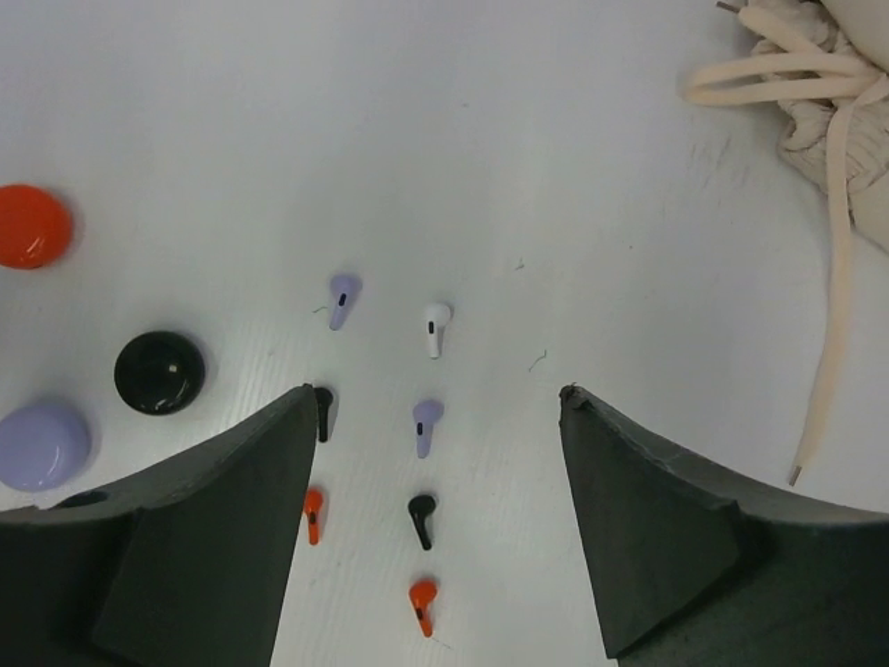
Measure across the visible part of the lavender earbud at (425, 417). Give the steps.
Real size ≈ 2.8 cm
Edges: (416, 445), (431, 400)
Size in the image = √((431 - 416)² + (445 - 400)²) = 47 px
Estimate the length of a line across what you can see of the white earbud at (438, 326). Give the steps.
Real size ≈ 3.3 cm
Edges: (438, 303), (438, 357)
Size in the image = 357 - 303 = 54 px
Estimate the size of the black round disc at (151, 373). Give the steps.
Real size ≈ 4.9 cm
Edges: (114, 373), (204, 373)
Size in the image = 204 - 114 = 90 px
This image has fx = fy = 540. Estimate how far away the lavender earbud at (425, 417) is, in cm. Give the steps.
Depth = focal length · real size / size in the image = 540 · 2.8 / 47 = 32.2 cm
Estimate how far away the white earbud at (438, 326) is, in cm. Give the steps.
Depth = focal length · real size / size in the image = 540 · 3.3 / 54 = 33.0 cm
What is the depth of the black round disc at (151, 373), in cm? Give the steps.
Depth = focal length · real size / size in the image = 540 · 4.9 / 90 = 29.4 cm
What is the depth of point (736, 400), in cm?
33.6
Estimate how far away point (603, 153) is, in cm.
34.1
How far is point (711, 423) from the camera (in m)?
0.33
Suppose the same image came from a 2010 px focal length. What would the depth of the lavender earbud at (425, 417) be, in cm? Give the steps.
Depth = focal length · real size / size in the image = 2010 · 2.8 / 47 = 119.7 cm
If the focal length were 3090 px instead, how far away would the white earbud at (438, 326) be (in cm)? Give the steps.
Depth = focal length · real size / size in the image = 3090 · 3.3 / 54 = 188.8 cm
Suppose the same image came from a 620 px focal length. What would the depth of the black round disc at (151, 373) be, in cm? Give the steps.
Depth = focal length · real size / size in the image = 620 · 4.9 / 90 = 33.8 cm
